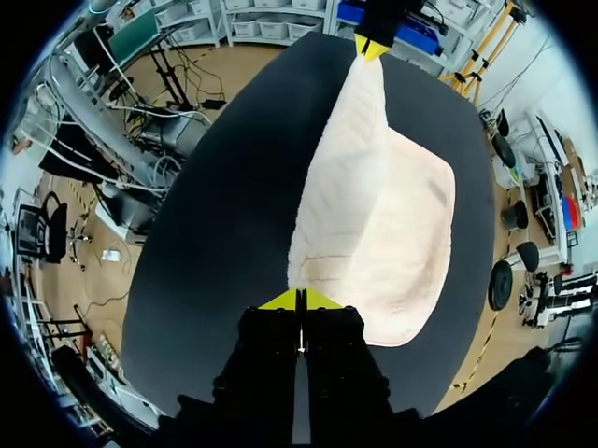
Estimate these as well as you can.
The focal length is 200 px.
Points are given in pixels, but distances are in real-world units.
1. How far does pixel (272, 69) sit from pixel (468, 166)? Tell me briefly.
Around 54.6 centimetres, point to point.
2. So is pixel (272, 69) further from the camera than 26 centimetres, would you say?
Yes
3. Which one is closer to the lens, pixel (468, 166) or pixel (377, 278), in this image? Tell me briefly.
That's pixel (377, 278).
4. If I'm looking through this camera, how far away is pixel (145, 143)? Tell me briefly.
Estimated at 82.3 centimetres.
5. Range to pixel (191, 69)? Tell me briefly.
140.8 centimetres or so.
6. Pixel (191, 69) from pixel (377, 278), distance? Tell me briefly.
My estimate is 248.1 centimetres.
